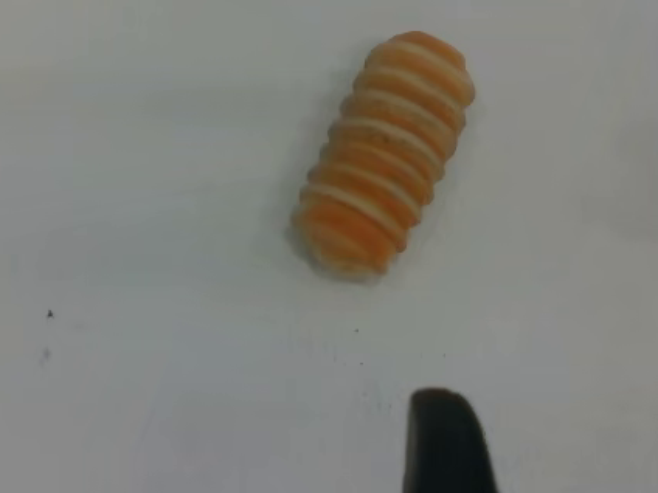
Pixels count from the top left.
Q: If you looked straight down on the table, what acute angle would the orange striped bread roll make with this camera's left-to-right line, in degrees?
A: 66 degrees
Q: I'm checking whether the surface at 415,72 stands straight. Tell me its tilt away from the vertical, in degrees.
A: 79 degrees
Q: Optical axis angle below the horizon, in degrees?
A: 65 degrees
